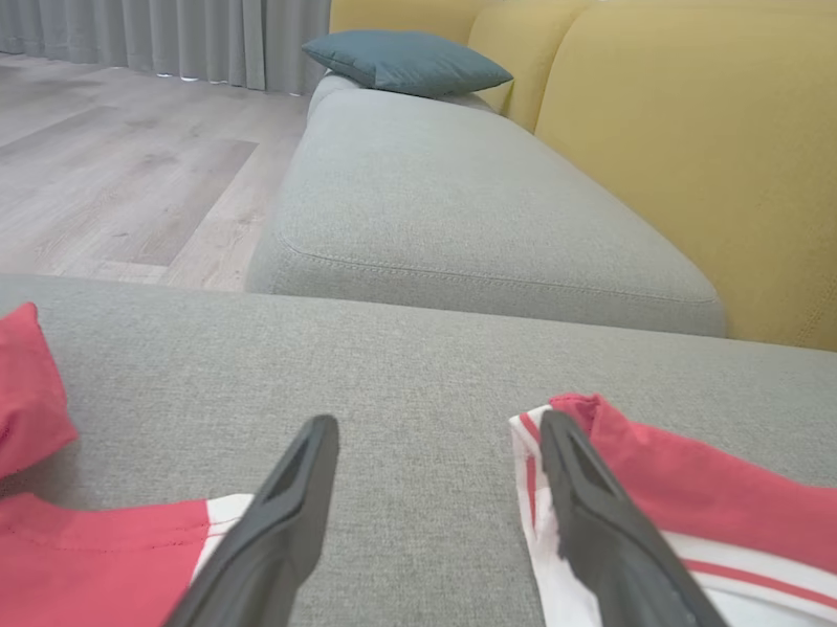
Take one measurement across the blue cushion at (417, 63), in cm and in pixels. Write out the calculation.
Real span ≈ 63.6 cm
Endpoints: (305, 45), (510, 78)
Span in the image = √((510 - 305)² + (78 - 45)²) = 208 px
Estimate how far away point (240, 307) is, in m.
0.334
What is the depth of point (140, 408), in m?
0.227
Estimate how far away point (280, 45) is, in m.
3.041
